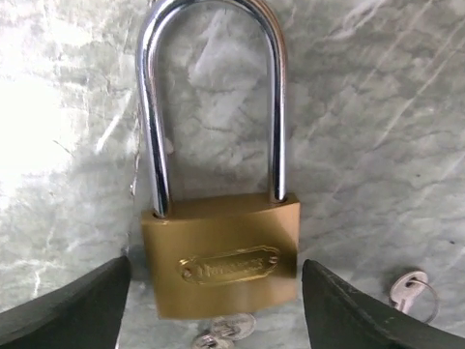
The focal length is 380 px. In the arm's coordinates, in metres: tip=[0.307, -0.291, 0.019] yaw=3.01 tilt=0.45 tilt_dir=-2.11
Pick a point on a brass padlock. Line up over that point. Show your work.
Brass padlock: at (221, 253)
Where the gripper would land: (214, 266)
Error right in the image ~ 0.001 m
Error up in the image ~ 0.012 m
Image right, in the arm's axes = (cos(yaw), sin(yaw)) = (cos(3.01), sin(3.01)) = (-0.991, 0.131)
Image up, in the arm's axes = (-sin(yaw), cos(yaw)) = (-0.131, -0.991)
Move = error right * image right + error up * image up = 0.001 * (-0.991, 0.131) + 0.012 * (-0.131, -0.991) = (-0.003, -0.012) m
Target = tip + move = (0.307, -0.291) + (-0.003, -0.012) = (0.304, -0.303) m
Length of the move = sqrt((-0.003)**2 + (-0.012)**2) = 0.012 m
Lined up before the move (within 0.02 m)? 0.012 < 0.02, so yes
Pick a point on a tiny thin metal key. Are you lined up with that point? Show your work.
Tiny thin metal key: at (210, 347)
Where the gripper would land: (214, 266)
Error right in the image ~ -0.001 m
Error up in the image ~ -0.052 m
Image right, in the arm's axes = (cos(yaw), sin(yaw)) = (cos(3.01), sin(3.01)) = (-0.991, 0.131)
Image up, in the arm's axes = (-sin(yaw), cos(yaw)) = (-0.131, -0.991)
Move = error right * image right + error up * image up = -0.001 * (-0.991, 0.131) + (-0.052) * (-0.131, -0.991) = (0.008, 0.051) m
Target = tip + move = (0.307, -0.291) + (0.008, 0.051) = (0.315, -0.240) m
Length of the move = sqrt(0.008**2 + 0.051**2) = 0.052 m
Lined up (within 0.02 m)? 0.052 >= 0.02, so no
